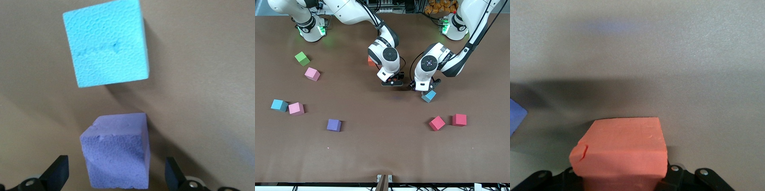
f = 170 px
vertical offset of the purple block at (117,157) from the tool axis in the gripper's frame?
Answer: 0.5in up
